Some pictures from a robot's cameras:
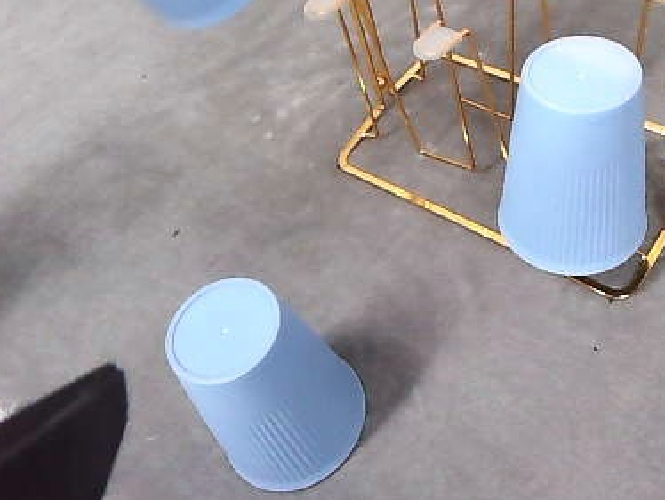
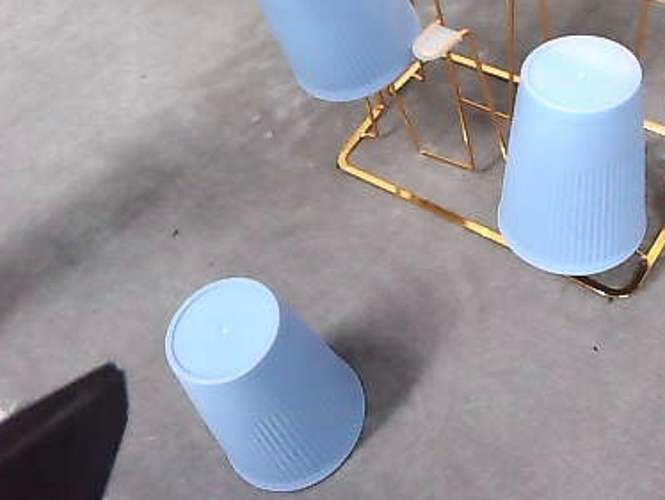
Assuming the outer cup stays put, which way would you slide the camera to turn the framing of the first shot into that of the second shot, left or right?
Right.
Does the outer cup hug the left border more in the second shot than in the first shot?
Yes.
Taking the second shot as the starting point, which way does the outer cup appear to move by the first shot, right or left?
Right.
